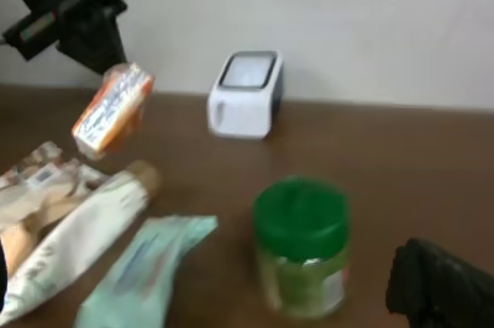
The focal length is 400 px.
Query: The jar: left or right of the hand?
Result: Right.
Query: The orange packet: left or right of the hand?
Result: Left.
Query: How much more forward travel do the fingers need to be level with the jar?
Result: ~5.2 in.
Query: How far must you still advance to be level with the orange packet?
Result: ~8.0 in.
